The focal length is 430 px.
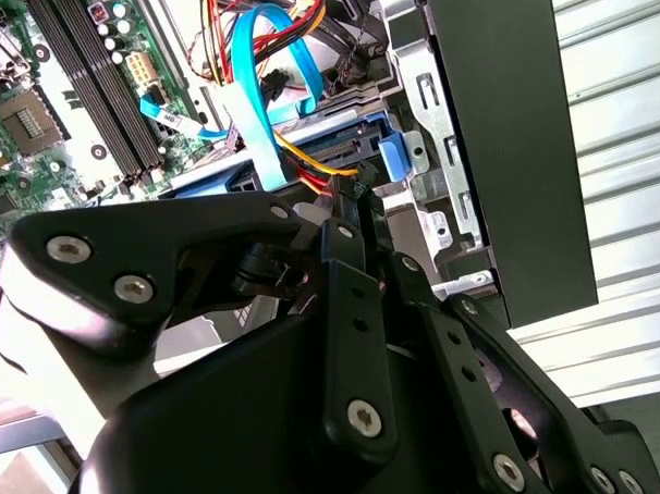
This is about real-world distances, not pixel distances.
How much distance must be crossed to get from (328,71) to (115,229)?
0.733ft

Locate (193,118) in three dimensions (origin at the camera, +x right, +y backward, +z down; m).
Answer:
(-0.100, -0.312, -0.095)

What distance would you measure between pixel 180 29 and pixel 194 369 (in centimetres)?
29.6

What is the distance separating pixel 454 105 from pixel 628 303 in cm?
33.3

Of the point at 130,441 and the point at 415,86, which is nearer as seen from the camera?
the point at 130,441

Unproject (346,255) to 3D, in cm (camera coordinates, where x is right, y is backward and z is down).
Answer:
(0.4, -11.0, 0.2)

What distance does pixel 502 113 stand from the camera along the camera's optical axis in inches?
5.76

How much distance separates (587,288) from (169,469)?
0.172 m

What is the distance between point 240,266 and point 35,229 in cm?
4.7

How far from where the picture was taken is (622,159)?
324 mm

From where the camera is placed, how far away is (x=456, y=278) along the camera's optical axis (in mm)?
180

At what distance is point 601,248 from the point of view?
35.7 cm

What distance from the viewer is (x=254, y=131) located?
0.136m

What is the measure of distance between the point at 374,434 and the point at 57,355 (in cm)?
5.0

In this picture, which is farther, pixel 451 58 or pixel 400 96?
pixel 400 96

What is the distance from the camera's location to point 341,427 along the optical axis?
0.203 feet

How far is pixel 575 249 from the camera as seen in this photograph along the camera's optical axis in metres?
0.167

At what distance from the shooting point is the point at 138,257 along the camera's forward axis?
0.251 feet

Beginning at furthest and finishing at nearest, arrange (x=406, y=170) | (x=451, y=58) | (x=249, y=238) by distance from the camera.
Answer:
1. (x=406, y=170)
2. (x=451, y=58)
3. (x=249, y=238)

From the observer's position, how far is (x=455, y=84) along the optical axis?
0.469ft

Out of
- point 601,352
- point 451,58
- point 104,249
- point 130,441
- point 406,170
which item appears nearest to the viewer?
point 130,441

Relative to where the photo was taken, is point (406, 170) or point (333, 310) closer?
point (333, 310)

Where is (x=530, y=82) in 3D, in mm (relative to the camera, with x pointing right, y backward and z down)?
(66, -141, -54)
